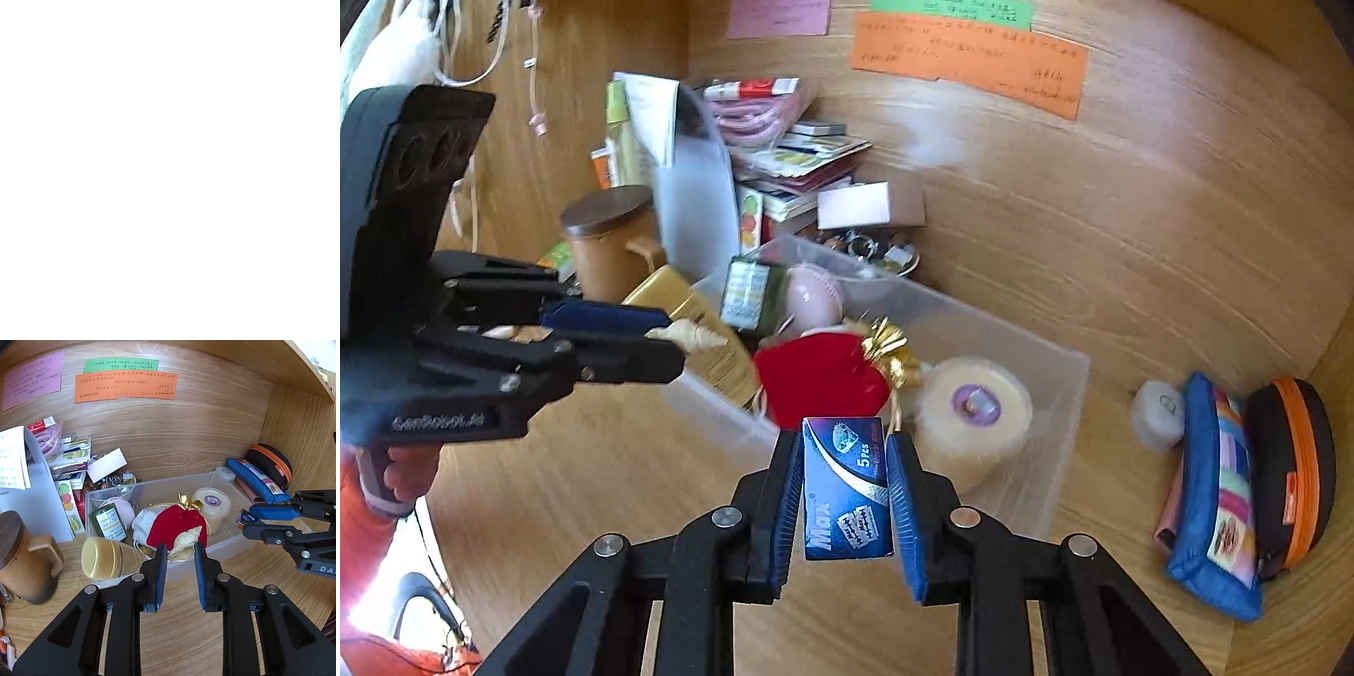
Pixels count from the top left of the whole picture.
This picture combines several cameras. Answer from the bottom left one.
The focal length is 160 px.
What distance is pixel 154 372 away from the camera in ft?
0.755

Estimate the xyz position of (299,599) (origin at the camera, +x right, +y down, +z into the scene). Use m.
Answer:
(0.231, 0.167, 0.174)

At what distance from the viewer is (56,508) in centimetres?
20.7

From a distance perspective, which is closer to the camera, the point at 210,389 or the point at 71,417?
the point at 71,417

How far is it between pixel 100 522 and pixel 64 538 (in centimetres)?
12.6

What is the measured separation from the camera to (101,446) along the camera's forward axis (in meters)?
0.297

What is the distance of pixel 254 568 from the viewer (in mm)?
234

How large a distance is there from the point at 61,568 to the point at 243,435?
53.9 centimetres

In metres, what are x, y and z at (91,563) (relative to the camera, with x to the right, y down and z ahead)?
(-0.069, 0.049, 0.123)

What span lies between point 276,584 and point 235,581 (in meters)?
0.224

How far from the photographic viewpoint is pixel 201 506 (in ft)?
0.764

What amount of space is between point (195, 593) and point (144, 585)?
0.522ft

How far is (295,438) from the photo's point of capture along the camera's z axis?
30.6 centimetres

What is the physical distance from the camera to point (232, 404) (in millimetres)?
331

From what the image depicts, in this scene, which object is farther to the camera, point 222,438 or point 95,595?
point 222,438

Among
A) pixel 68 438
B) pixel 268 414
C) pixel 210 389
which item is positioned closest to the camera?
pixel 68 438

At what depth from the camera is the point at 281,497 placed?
0.337 metres
